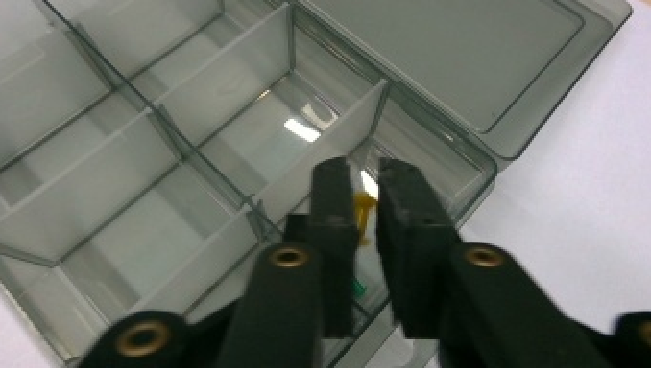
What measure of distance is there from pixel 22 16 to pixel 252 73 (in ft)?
0.349

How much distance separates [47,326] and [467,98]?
18.9cm

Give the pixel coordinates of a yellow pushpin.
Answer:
(363, 209)

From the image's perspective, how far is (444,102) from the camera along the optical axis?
184mm

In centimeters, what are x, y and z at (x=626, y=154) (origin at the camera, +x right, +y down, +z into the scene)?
(13.5, -1.3, 18.5)

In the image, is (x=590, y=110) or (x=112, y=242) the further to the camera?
(x=590, y=110)

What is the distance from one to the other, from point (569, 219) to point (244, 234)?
0.132 metres

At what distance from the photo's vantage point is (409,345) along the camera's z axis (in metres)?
0.122

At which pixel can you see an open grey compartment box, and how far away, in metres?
(114, 177), 0.147 metres

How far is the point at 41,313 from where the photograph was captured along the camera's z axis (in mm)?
151

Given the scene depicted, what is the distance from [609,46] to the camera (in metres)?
0.206

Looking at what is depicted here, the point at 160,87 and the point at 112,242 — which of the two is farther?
the point at 160,87

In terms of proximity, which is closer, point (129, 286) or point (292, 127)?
point (129, 286)

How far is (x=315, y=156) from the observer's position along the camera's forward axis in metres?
0.140

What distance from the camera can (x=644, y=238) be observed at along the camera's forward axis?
0.171 metres

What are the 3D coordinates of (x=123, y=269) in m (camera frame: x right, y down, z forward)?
(-0.075, 0.032, 0.157)

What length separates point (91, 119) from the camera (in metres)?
0.179

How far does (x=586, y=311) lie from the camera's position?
6.29 inches

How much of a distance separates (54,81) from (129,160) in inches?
1.89
